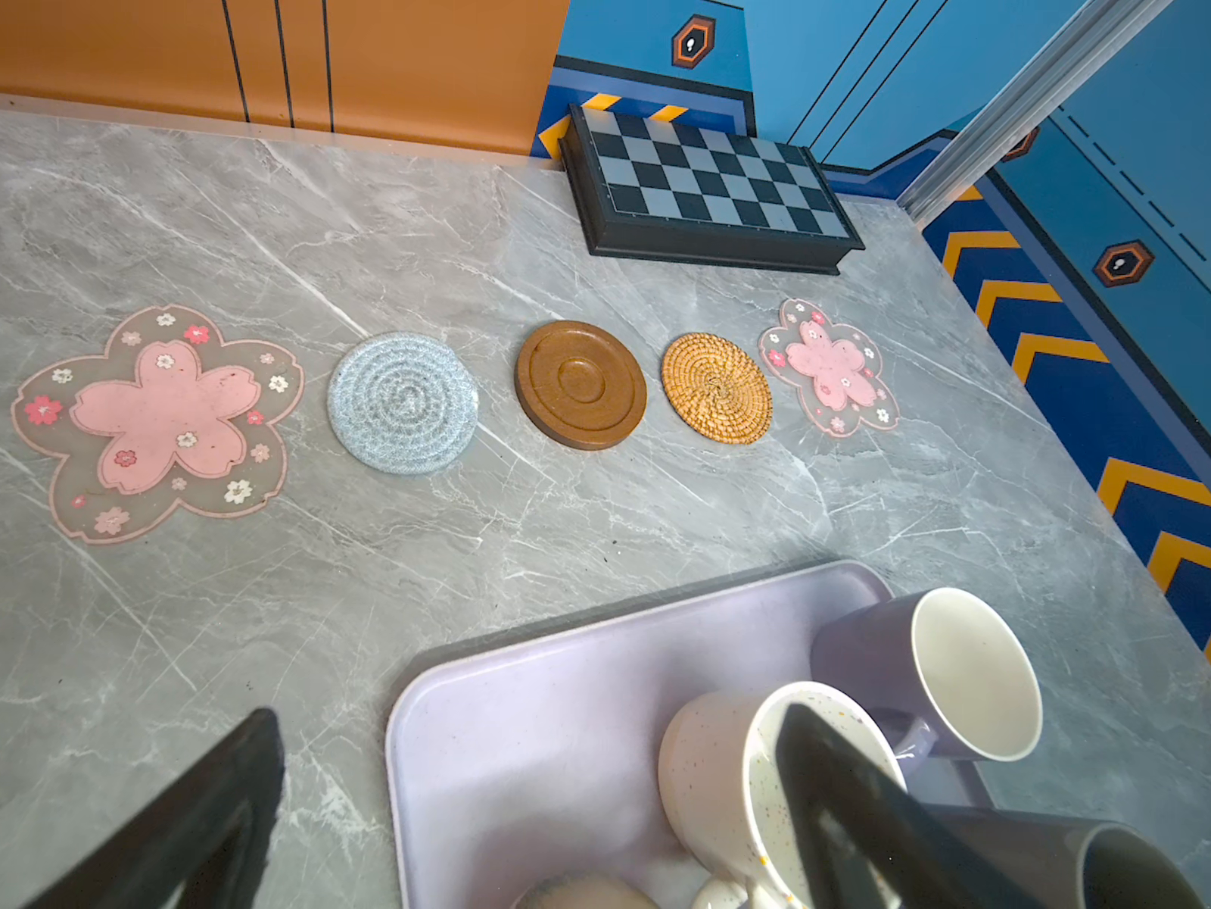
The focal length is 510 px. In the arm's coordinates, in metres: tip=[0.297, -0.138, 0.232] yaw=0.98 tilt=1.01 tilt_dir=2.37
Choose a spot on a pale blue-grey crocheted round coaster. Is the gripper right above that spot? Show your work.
Pale blue-grey crocheted round coaster: at (401, 389)
Spot straight below the gripper: (416, 751)
Error right in the picture ≈ -0.034 m
Error up in the picture ≈ 0.211 m
Picture right, in the arm's axes = (cos(yaw), sin(yaw)) = (cos(0.98), sin(0.98)) = (0.557, 0.830)
Picture up, in the arm's axes = (-sin(yaw), cos(yaw)) = (-0.830, 0.557)
Move = error right * picture right + error up * picture up = -0.034 * (0.557, 0.830) + 0.211 * (-0.830, 0.557) = (-0.194, 0.089) m
Goal = tip + move = (0.297, -0.138) + (-0.194, 0.089) = (0.103, -0.049) m
Distance to move = sqrt((-0.194)^2 + 0.089^2) = 0.213 m
Lined up (within 0.02 m)? 0.213 >= 0.02, so no
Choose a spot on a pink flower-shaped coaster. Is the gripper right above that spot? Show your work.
Pink flower-shaped coaster: at (154, 418)
Spot straight below the gripper: (416, 751)
Error right in the picture ≈ -0.177 m
Error up in the picture ≈ 0.168 m
Picture right, in the arm's axes = (cos(yaw), sin(yaw)) = (cos(0.98), sin(0.98)) = (0.557, 0.830)
Picture up, in the arm's axes = (-sin(yaw), cos(yaw)) = (-0.830, 0.557)
Move = error right * picture right + error up * picture up = -0.177 * (0.557, 0.830) + 0.168 * (-0.830, 0.557) = (-0.238, -0.053) m
Goal = tip + move = (0.297, -0.138) + (-0.238, -0.053) = (0.059, -0.191) m
Distance to move = sqrt((-0.238)^2 + (-0.053)^2) = 0.244 m
Lined up (within 0.02 m)? 0.244 >= 0.02, so no
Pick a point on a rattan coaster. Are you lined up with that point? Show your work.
Rattan coaster: at (714, 383)
Spot straight below the gripper: (416, 751)
Error right in the picture ≈ 0.229 m
Error up in the picture ≈ 0.265 m
Picture right, in the arm's axes = (cos(yaw), sin(yaw)) = (cos(0.98), sin(0.98)) = (0.557, 0.830)
Picture up, in the arm's axes = (-sin(yaw), cos(yaw)) = (-0.830, 0.557)
Move = error right * picture right + error up * picture up = 0.229 * (0.557, 0.830) + 0.265 * (-0.830, 0.557) = (-0.092, 0.338) m
Goal = tip + move = (0.297, -0.138) + (-0.092, 0.338) = (0.205, 0.200) m
Distance to move = sqrt((-0.092)^2 + 0.338^2) = 0.350 m
Lined up (within 0.02 m)? 0.350 >= 0.02, so no
